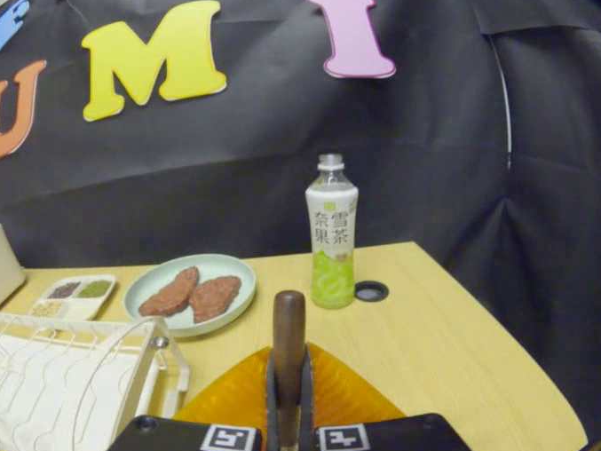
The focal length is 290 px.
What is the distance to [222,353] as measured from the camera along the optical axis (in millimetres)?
285

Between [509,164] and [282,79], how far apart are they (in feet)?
2.070

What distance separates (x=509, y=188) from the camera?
626mm

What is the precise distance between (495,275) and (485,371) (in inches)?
24.43

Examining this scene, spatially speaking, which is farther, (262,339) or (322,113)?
(322,113)

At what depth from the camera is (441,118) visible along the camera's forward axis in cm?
56.8

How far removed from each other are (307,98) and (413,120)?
9.48 inches

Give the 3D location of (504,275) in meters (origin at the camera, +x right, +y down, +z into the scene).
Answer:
(0.590, 0.156, 0.654)

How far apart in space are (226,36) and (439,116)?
0.516 m

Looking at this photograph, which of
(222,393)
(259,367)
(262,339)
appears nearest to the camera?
(222,393)

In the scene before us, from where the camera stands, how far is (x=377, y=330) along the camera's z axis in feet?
1.000

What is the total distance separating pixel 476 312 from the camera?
12.06 inches

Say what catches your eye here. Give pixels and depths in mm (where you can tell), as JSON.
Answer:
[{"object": "white wire dish rack", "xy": [41, 382]}, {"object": "tea bottle", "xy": [332, 234], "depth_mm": 311}, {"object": "orange ribbed plate", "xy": [344, 394]}, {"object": "small condiment tray", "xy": [73, 297], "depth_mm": 365}, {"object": "spoon", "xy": [288, 334], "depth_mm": 117}, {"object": "pale green plate", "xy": [157, 281], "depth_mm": 423}]

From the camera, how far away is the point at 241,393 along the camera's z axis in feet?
0.305

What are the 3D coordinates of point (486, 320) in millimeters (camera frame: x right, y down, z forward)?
(237, 133, 286)

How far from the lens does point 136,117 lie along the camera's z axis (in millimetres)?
494

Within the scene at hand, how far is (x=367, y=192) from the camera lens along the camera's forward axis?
61.2 cm
